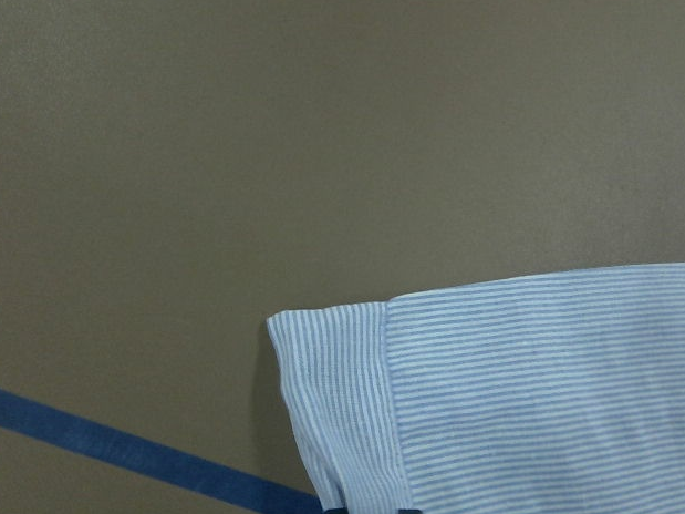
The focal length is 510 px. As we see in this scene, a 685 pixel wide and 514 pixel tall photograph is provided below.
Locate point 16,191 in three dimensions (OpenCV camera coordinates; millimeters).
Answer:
(-110, -22, 173)

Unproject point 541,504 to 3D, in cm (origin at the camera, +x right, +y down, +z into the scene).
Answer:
(6.8, 8.5, 17.5)

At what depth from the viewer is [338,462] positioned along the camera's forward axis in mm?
159

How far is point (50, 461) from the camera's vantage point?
0.153 m

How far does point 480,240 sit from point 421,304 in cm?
3.9

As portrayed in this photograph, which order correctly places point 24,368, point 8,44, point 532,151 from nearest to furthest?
point 24,368 < point 8,44 < point 532,151

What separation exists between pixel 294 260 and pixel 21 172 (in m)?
0.098

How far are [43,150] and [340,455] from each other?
0.144 meters

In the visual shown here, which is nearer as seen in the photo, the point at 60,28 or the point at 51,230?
the point at 51,230

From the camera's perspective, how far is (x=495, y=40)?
0.761 feet

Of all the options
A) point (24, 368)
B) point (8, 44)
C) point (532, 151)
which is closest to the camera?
point (24, 368)

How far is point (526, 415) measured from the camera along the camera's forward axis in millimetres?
183

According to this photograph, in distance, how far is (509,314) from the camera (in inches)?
7.63

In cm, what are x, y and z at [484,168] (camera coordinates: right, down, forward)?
(5.8, -3.6, 21.2)

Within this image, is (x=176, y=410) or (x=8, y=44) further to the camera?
(x=8, y=44)

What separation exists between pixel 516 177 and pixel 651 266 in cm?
6.7

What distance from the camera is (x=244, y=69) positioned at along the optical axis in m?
0.202

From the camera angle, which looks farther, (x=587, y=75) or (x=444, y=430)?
(x=587, y=75)

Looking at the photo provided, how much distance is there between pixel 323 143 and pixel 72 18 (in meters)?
0.105

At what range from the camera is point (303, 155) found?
198mm

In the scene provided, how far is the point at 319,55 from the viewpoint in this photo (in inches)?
8.31

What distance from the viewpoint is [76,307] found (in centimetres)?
16.6

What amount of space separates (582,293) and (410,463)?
0.097 metres
